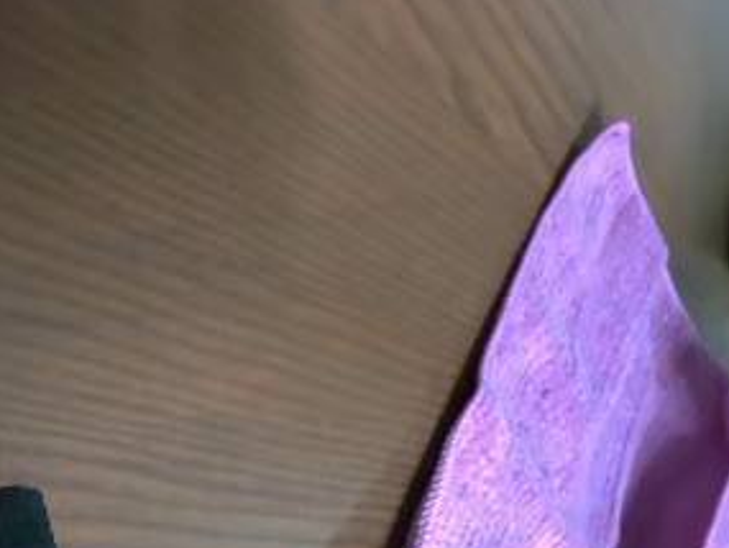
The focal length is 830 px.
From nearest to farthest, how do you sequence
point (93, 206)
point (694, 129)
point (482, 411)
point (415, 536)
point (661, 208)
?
1. point (93, 206)
2. point (415, 536)
3. point (482, 411)
4. point (661, 208)
5. point (694, 129)

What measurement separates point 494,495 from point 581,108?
16.3 centimetres

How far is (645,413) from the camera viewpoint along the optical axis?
42.2 cm

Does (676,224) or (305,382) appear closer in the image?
(305,382)

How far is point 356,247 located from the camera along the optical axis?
0.238 meters

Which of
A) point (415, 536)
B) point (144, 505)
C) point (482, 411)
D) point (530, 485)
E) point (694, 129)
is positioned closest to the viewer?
point (144, 505)

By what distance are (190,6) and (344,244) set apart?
0.263 feet

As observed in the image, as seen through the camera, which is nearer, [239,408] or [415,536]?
[239,408]

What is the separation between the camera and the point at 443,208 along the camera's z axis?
0.272 m

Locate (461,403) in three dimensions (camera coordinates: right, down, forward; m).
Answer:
(0.035, 0.046, 0.299)

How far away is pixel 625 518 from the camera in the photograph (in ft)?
1.374

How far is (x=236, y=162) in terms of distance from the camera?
0.198 meters

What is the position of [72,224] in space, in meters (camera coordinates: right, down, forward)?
(-0.057, -0.010, 0.166)

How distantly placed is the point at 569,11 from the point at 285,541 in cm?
22.8

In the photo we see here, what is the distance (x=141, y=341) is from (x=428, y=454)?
132 millimetres

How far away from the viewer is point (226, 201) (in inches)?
7.75

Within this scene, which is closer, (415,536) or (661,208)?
(415,536)

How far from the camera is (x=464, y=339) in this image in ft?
0.965

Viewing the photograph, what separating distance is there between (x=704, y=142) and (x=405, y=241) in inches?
12.69

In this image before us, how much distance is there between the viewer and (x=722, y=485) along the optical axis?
0.442 meters

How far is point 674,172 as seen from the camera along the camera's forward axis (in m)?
0.458

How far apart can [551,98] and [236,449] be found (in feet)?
0.629

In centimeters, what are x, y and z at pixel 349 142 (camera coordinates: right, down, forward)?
(-0.4, -3.7, 23.0)
